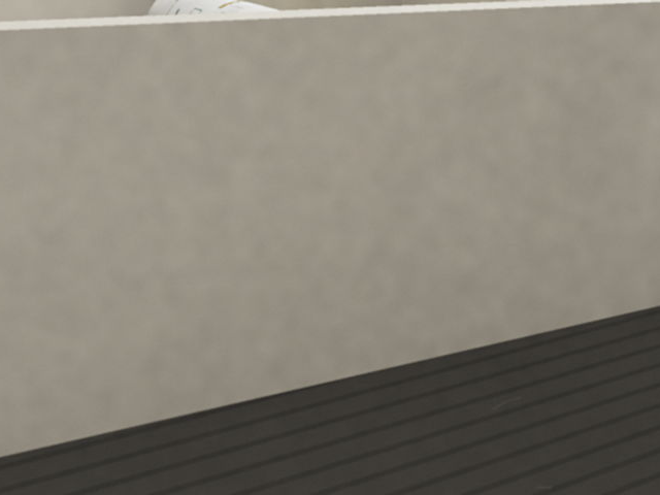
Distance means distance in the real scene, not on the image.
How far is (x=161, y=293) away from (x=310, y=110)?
8.8 centimetres

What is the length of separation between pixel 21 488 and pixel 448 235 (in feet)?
0.663

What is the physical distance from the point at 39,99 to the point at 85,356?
0.355ft

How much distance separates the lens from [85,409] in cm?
46.1

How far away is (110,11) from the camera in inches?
27.87

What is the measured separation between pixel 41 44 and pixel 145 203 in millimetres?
74

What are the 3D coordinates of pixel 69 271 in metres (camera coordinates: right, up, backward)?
(-0.092, -0.009, -0.424)

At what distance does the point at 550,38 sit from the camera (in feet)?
1.587

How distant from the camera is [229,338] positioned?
0.480 m

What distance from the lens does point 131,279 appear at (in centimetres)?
43.9

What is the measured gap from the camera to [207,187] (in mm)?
435

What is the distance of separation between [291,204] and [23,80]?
0.121m

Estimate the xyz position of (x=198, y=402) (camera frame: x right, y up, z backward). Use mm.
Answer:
(-54, -63, -490)

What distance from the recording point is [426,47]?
45.3cm

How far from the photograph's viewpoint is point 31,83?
1.243 ft

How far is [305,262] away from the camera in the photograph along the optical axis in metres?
0.479

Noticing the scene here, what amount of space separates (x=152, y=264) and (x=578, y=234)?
0.217 meters

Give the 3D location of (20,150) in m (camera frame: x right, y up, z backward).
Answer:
(-0.100, 0.031, -0.389)
